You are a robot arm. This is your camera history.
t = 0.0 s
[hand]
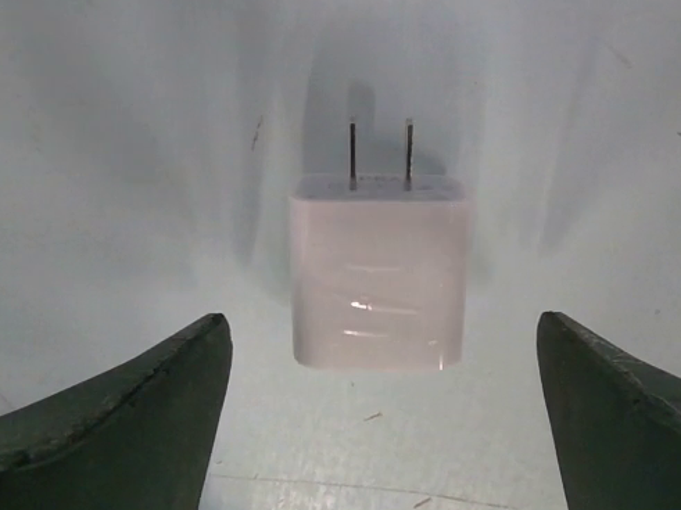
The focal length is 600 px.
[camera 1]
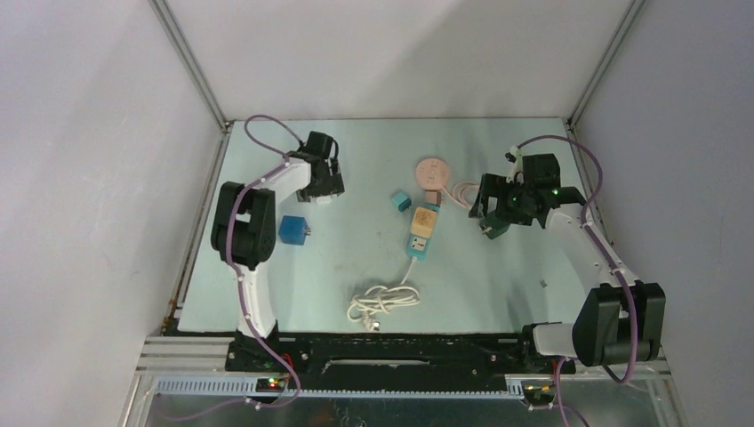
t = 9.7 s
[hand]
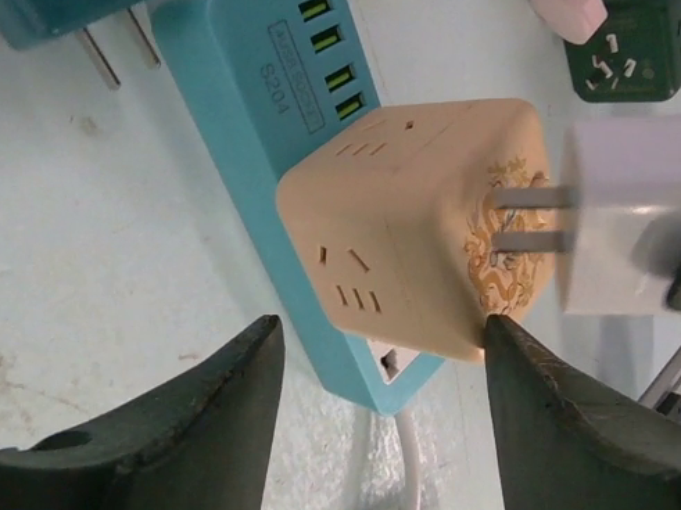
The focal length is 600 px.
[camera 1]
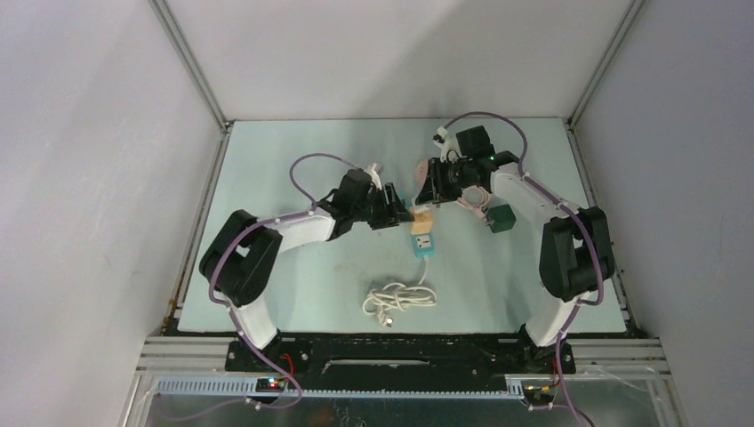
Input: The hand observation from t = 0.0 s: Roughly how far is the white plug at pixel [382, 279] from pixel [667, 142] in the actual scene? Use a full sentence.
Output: Taking depth into account, the white plug at pixel [382, 279] and pixel [667, 142] are 3.3 in apart.
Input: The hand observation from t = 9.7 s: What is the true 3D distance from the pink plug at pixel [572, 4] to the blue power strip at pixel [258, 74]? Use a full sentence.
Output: Measured in 3D, the distance from the pink plug at pixel [572, 4] to the blue power strip at pixel [258, 74] is 7.0 in.
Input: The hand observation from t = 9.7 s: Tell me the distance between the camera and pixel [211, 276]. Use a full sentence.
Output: In camera coordinates, pixel [211, 276] has a depth of 7.9 in.
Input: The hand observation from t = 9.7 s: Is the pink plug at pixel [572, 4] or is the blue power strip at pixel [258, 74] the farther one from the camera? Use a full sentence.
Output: Given the pink plug at pixel [572, 4] and the blue power strip at pixel [258, 74], the farther one from the lens is the pink plug.
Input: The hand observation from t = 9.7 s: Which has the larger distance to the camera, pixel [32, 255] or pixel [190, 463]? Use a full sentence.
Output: Out of pixel [32, 255] and pixel [190, 463], the one further from the camera is pixel [32, 255].
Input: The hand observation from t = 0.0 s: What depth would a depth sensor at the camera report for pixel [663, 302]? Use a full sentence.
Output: Seen from the camera, pixel [663, 302] lies at a depth of 6.4 in.
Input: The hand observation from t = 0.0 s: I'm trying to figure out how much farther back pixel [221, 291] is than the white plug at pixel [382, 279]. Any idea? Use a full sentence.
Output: The depth offset of pixel [221, 291] relative to the white plug at pixel [382, 279] is 1.3 in.
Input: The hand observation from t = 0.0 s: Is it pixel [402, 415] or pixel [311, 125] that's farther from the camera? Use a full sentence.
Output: Checking pixel [402, 415] against pixel [311, 125], the farther from the camera turns out to be pixel [402, 415].
